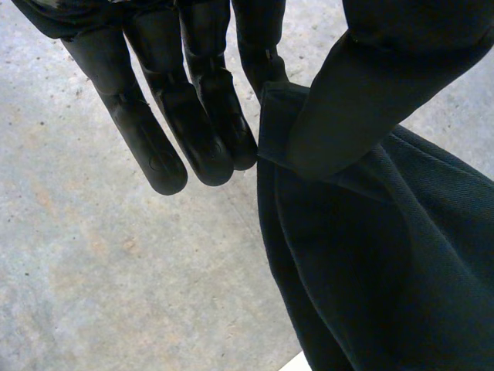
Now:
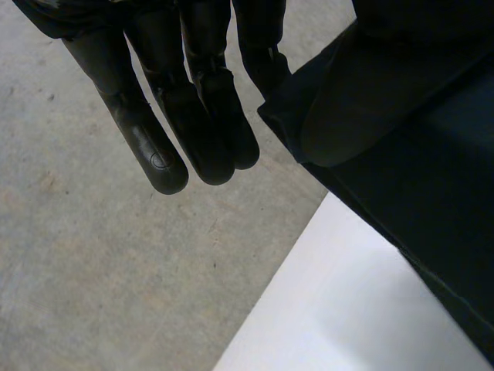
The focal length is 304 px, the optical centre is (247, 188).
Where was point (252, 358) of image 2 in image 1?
out of view
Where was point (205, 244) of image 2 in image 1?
[222, 335]
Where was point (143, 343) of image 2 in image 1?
out of view
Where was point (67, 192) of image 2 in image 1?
[139, 257]
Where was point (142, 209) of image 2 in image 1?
[186, 289]
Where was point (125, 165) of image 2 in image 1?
[187, 251]
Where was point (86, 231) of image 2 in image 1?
[140, 291]
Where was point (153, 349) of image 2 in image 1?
out of view
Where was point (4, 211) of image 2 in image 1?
[91, 255]
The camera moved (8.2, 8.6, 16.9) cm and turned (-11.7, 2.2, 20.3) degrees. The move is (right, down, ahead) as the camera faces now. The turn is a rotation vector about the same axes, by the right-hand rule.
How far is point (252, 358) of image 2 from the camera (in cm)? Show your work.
Match in image 1: out of view, so can't triangulate
Estimated depth ≈ 41.6 cm
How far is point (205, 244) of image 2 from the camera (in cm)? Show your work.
Match in image 1: (222, 335)
Lens distortion: small
With the camera's turn undone = (222, 335) rotated by (11.7, -2.2, -20.3) degrees = (251, 267)
Shift in x = 251 - 205 = 46 px
Pixels from centre = 251 - 247 = 4 px
Depth = (focal length · move right - pixels from centre · move ahead) / shift = (304 · 8.2 - 4 · 16.9) / 46 = (2492.8 - 67.6) / 46 = 2425.2 / 46 = 52.7 cm
